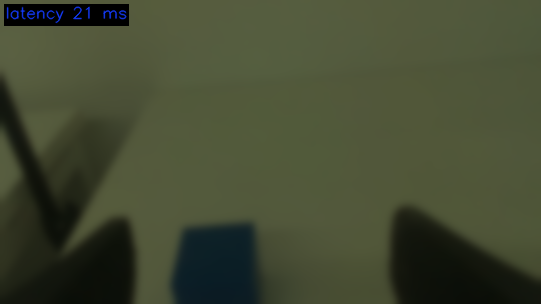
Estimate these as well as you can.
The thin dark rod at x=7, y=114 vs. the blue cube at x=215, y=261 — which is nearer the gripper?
blue cube
